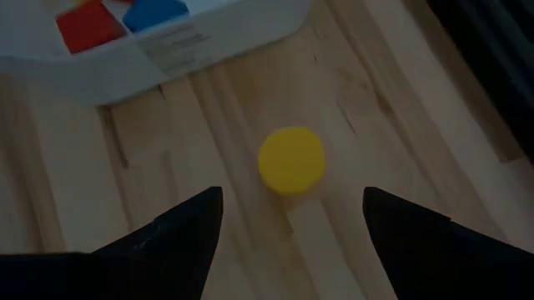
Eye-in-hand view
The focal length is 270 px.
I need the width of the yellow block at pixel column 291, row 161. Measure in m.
0.030 m
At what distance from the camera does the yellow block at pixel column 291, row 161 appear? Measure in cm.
11.3 cm
